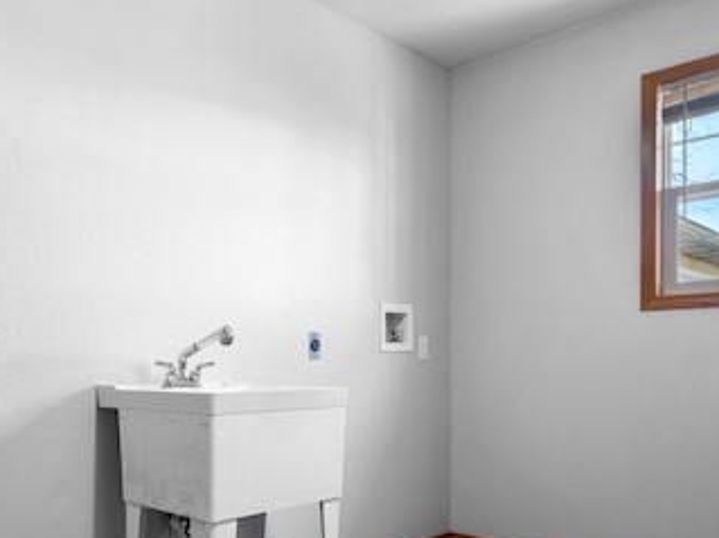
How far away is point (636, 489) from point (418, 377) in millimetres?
1025

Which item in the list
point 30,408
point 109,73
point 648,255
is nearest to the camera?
point 30,408

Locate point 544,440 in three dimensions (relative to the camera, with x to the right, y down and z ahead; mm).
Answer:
(828, 800, 3379)

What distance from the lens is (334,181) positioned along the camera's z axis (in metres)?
3.09

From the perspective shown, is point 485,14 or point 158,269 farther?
point 485,14

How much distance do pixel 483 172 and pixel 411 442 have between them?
1.35 m

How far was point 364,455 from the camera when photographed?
3.11m

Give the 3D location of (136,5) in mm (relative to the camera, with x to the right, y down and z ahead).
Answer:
(-727, -839, 2335)

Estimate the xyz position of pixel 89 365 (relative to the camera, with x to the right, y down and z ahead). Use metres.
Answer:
(-0.83, 0.29, 2.06)

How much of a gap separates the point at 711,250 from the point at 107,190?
2359mm

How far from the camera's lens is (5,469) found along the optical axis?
1.81 metres

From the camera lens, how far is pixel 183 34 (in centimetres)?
249

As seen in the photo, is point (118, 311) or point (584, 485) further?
point (584, 485)

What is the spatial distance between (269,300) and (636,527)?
1.82 metres

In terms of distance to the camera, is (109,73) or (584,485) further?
(584,485)

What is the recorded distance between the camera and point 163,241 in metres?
2.33

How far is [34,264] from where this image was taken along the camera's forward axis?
1963mm

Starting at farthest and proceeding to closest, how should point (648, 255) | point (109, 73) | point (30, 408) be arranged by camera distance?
point (648, 255)
point (109, 73)
point (30, 408)

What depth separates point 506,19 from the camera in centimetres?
339

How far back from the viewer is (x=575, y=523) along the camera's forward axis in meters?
3.24

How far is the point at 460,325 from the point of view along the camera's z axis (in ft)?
12.1

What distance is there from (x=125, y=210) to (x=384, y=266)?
55.4 inches

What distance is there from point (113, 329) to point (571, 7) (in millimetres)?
2361
